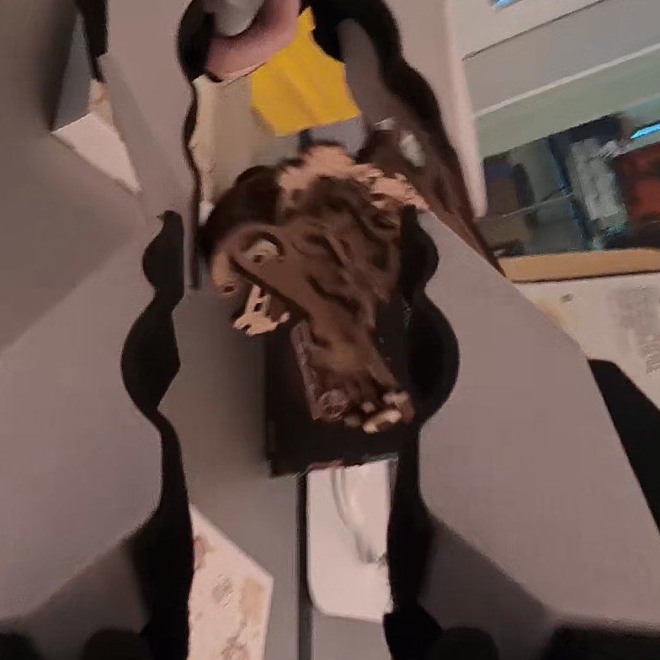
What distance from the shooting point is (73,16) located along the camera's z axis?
1.466ft

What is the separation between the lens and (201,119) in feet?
1.858

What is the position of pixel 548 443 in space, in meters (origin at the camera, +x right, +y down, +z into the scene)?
(0.026, 0.013, 0.083)

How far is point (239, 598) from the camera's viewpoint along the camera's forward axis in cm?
47.8

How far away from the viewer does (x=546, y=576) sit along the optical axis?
0.069 meters

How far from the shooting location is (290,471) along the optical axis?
533mm

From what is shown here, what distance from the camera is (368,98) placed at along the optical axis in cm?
22.8

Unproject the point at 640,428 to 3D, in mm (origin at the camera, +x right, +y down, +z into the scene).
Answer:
(37, 12, 86)

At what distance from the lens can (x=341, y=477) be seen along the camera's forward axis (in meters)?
0.635

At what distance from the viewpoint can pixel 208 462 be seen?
0.480 meters

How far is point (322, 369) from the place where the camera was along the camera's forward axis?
0.499 feet
